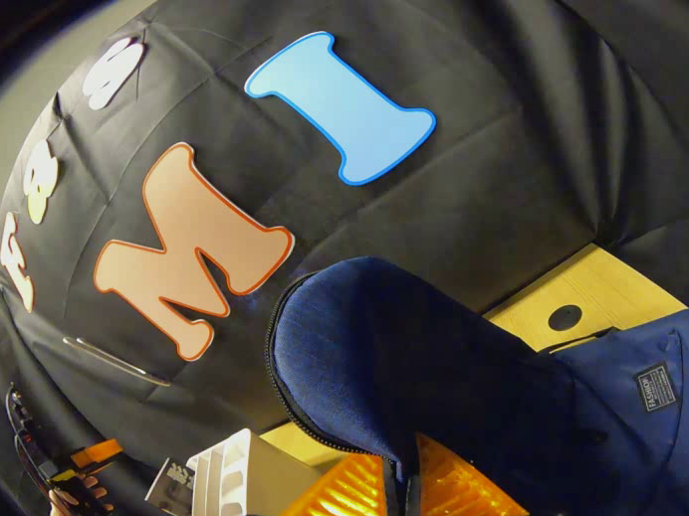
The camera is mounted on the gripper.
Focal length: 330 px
> Looking at this photo, is the spot at pixel (651, 417) farther from the camera than the spot at pixel (176, 367)? Yes or no?
No.
> Give the 3D distance separating the spot at pixel (200, 182) and the spot at pixel (276, 434). (in centimeters)
Approx. 67.0 cm.
> Find the depth of the spot at pixel (622, 432). (in centimeters)
Approx. 14.6 cm.
> Do you think the spot at pixel (276, 434) or the spot at pixel (200, 182) is closer to the camera?
The spot at pixel (200, 182).
